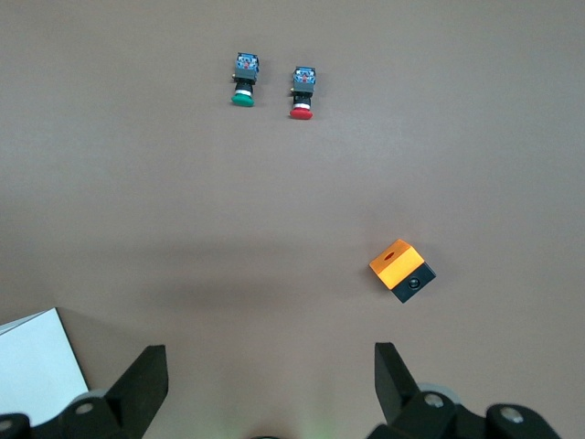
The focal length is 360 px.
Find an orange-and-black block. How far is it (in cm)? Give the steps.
Location: (403, 270)
Edge pixels: (386, 250), (419, 289)
Apparent span = √((419 − 386)² + (289 − 250)²) = 51 px
True span ≈ 8.6 cm
Distance = focal length × true span / apparent span = 360 × 8.6 / 51 = 60.7 cm
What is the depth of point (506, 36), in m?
0.59
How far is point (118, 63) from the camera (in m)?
0.61
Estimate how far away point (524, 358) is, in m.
0.66
